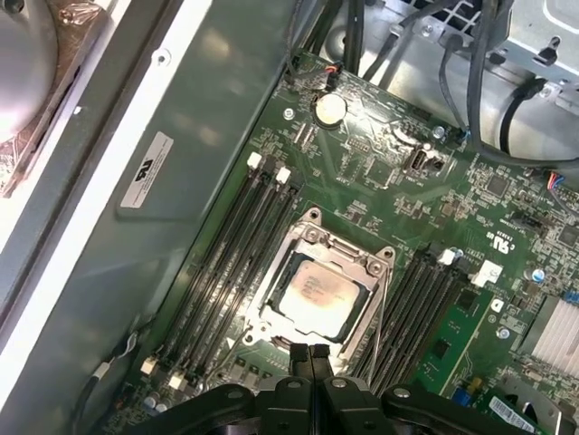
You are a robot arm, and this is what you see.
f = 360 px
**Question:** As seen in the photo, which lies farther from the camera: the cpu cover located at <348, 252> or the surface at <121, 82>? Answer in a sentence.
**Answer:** The cpu cover located at <348, 252> is more distant.

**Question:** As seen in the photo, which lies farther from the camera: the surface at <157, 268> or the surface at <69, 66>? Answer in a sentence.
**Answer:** The surface at <69, 66> is more distant.

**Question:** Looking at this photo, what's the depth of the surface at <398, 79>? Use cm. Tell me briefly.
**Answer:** Looks like 25.4 cm.

